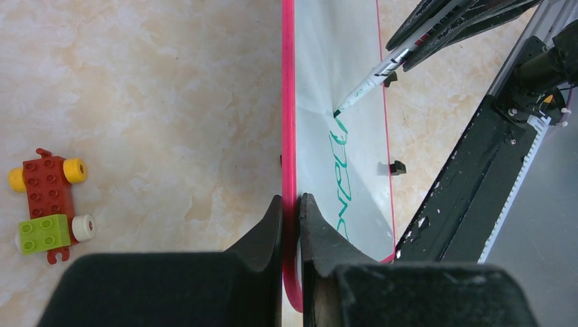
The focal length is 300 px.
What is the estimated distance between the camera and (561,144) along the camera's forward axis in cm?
53.1

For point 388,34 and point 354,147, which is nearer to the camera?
point 354,147

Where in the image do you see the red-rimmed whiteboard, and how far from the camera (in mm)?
[288, 102], 150 mm

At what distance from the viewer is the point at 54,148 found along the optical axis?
1.094ft

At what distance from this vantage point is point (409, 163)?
450 mm

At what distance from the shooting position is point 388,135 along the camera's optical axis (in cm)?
45.0

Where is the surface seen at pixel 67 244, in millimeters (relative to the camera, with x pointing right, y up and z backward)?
(-225, -80, -288)

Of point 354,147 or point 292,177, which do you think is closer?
point 292,177

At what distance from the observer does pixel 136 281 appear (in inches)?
1.27

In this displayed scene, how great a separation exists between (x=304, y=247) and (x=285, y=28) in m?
0.12

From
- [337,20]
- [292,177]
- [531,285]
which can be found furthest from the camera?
[531,285]

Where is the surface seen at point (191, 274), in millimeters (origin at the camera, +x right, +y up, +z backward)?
(-12, -13, -33)

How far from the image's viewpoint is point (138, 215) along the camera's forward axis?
342 millimetres

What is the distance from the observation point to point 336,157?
0.21 metres

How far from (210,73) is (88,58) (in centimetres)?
14.7

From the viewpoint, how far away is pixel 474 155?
48.1 cm

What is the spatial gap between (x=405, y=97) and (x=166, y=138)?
362 millimetres

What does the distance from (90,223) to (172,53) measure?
0.760ft
